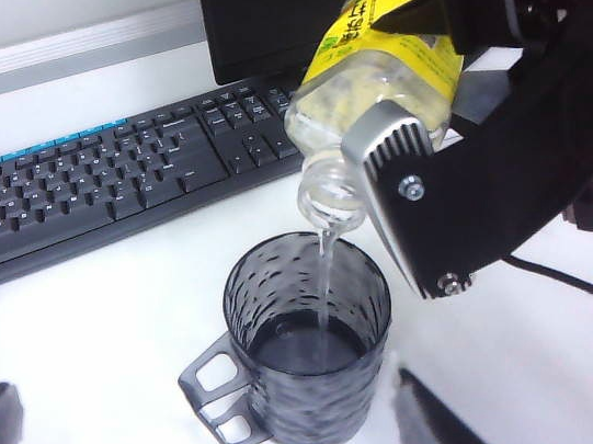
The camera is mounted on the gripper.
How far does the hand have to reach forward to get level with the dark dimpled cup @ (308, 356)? 15.5 cm or so.
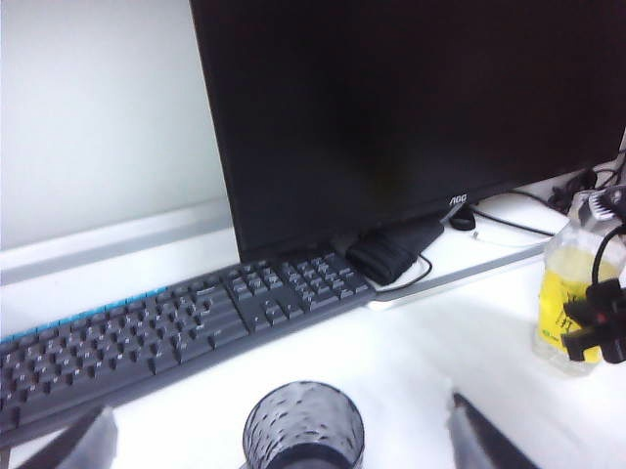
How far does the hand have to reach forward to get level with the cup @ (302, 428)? 16.3 cm or so.
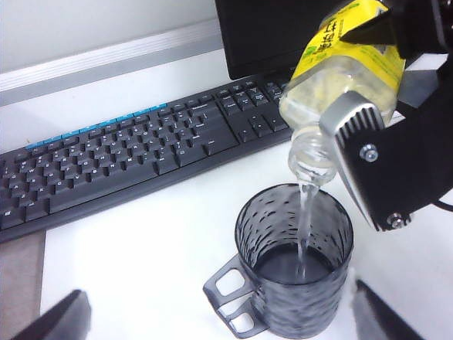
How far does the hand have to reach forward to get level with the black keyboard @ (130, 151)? 30.1 cm or so.
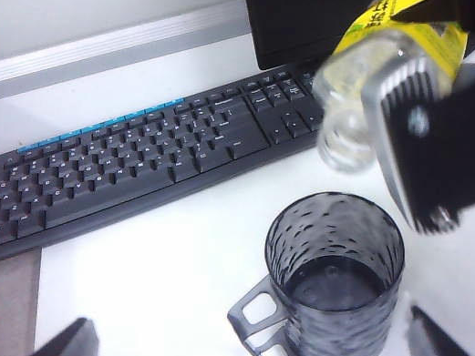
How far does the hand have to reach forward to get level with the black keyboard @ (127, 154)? 30.0 cm or so.
